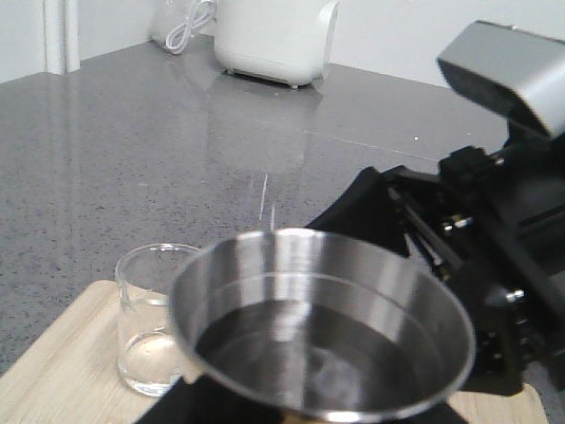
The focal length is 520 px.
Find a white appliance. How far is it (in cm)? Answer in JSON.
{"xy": [269, 39], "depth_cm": 87.6}
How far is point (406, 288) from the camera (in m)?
0.117
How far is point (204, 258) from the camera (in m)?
0.110
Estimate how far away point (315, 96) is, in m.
0.922
